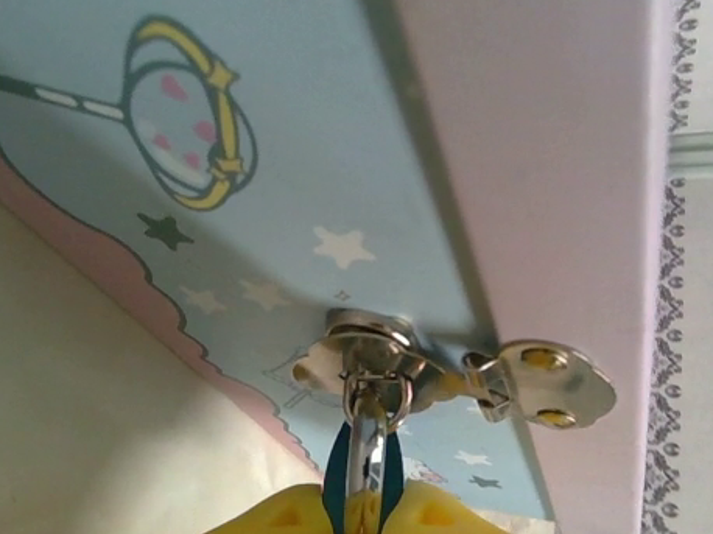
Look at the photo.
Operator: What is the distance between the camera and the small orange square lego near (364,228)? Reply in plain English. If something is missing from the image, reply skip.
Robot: skip
Operator: I want to know how far the pale blue cartoon tin near (175,108) is from the camera. Reply in plain English. If something is missing from the image, reply skip.
Robot: I'd say 59 mm.
Operator: distance from the point at (351,147) to the point at (508,360)? Reply in plain English.
Robot: ~36 mm
Operator: How far does the camera sit from the point at (583,66)? Reply in plain English.
Robot: The depth is 45 mm.
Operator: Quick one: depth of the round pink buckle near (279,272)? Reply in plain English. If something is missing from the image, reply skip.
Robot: skip
